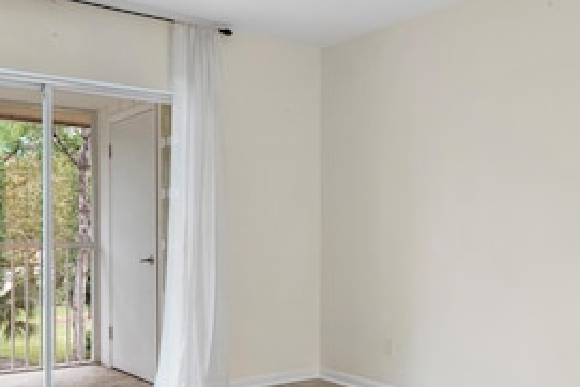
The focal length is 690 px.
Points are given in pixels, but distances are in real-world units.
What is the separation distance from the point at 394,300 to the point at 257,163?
1.48 m

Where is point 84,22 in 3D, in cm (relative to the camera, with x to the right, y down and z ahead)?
(-130, -108, 466)

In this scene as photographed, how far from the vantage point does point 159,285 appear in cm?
521

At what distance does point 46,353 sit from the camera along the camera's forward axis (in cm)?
450

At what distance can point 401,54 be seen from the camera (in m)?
4.87

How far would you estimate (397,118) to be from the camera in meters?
4.87

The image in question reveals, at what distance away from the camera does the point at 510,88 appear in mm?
4050

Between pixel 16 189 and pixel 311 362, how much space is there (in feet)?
9.08

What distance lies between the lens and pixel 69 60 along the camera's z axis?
4592mm

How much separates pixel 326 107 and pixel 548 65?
2085 mm

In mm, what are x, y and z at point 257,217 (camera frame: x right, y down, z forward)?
(-230, 189, 5273)

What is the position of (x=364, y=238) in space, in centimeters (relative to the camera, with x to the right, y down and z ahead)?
(57, 34, 510)

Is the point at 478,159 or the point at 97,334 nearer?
the point at 478,159

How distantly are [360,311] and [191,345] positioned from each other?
4.13 ft

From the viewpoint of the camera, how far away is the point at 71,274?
6081 millimetres

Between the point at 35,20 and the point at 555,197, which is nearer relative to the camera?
the point at 555,197

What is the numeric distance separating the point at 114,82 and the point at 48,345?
1771 mm

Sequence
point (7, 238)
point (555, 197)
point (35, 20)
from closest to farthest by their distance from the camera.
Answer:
1. point (555, 197)
2. point (35, 20)
3. point (7, 238)

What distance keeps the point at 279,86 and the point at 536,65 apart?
2.13 meters

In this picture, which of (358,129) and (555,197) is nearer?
(555,197)

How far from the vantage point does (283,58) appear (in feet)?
17.9

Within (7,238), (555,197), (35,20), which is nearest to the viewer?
(555,197)

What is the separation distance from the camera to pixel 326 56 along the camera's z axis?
5.59 meters
